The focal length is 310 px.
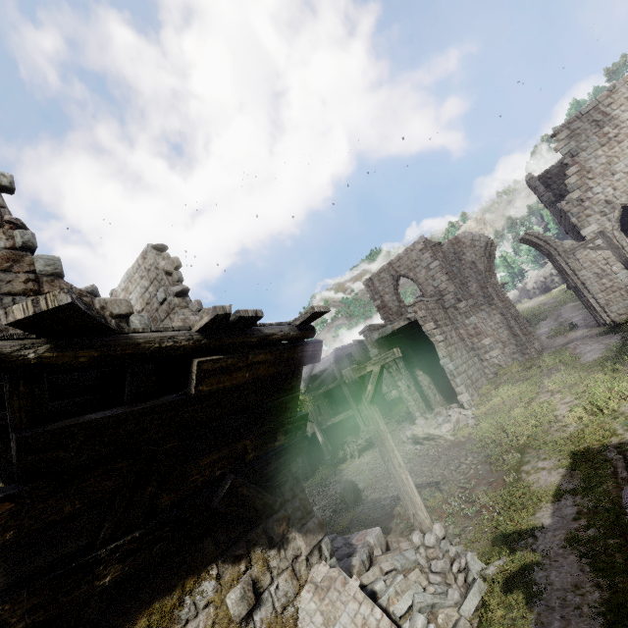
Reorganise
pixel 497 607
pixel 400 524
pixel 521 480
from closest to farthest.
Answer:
pixel 497 607, pixel 521 480, pixel 400 524

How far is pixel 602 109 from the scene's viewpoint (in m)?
17.0

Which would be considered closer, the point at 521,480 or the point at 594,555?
the point at 594,555

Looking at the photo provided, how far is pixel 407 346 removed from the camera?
22297 mm

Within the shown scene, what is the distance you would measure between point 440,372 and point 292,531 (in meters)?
19.2

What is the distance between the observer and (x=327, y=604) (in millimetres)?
5234

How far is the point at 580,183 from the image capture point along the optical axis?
17641 mm

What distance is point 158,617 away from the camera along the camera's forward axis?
12.8ft

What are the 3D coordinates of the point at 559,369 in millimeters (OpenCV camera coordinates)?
(11583, 2613, 14797)

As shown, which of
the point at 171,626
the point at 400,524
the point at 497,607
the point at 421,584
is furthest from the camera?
the point at 400,524

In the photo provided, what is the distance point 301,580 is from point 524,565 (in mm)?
3959

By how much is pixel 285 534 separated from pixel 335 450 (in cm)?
2583

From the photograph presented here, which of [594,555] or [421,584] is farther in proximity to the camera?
[421,584]

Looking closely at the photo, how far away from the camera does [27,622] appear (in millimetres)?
2941

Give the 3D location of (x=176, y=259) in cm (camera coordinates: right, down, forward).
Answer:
(-403, -159, 918)

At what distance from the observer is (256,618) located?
4664 mm

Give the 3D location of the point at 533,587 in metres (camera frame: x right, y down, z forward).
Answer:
(3.66, 4.56, 5.23)

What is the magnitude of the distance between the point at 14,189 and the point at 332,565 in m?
8.84

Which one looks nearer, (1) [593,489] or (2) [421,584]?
(2) [421,584]

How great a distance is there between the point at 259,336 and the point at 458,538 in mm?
7305

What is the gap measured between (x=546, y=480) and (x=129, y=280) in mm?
13042

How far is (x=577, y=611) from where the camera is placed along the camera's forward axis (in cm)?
459

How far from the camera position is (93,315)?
2834mm
